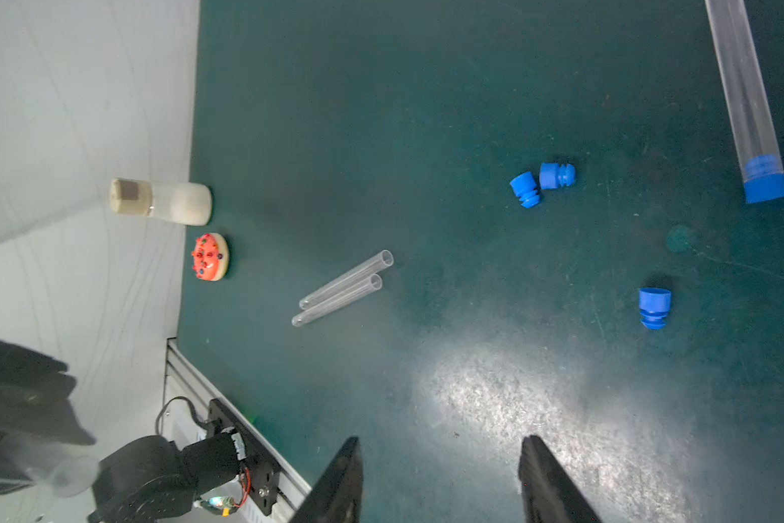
Input: From this vantage point, how far off is the test tube at column 740, row 74, in mm?
Output: 182 mm
Input: Check the distance from my fingertips to the blue stopper at column 766, row 185. Use mm.
Output: 207 mm
Input: distance left right from fingers to the test tube at column 740, row 74, in mm?
Output: 161 mm right
